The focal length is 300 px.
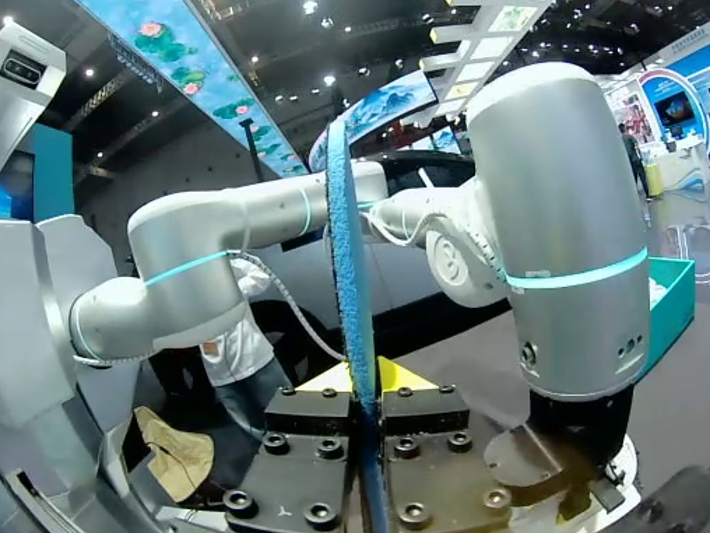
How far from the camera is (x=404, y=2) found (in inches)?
157.21

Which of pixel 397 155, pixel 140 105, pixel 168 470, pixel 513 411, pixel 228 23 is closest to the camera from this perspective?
pixel 513 411

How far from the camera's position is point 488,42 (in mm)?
5032

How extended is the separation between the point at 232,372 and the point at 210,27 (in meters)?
5.629

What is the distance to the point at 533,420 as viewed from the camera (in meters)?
0.177

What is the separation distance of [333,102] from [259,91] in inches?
69.54

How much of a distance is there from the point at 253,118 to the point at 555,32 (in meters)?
7.996

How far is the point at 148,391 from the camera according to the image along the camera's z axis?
2827 millimetres

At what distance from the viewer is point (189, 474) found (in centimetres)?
116.3

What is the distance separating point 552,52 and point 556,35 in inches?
23.61

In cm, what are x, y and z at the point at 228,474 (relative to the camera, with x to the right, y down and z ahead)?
(-84.1, 137.6, 146.5)

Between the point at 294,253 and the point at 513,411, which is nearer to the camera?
the point at 513,411

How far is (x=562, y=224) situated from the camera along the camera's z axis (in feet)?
0.361

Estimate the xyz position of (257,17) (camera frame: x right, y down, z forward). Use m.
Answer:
(-1.815, -4.410, 3.705)

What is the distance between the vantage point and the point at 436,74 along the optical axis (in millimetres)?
6003

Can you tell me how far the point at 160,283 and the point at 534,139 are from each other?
366 mm

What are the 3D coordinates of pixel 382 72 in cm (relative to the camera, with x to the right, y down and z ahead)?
(59.3, -448.5, 579.3)

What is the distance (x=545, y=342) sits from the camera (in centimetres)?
13.2

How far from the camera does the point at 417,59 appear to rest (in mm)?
5552

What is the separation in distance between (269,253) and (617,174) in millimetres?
2676

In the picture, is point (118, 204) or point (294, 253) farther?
point (118, 204)

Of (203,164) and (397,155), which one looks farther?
(203,164)

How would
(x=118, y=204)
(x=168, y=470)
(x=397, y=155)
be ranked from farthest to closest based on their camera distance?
(x=118, y=204) → (x=397, y=155) → (x=168, y=470)
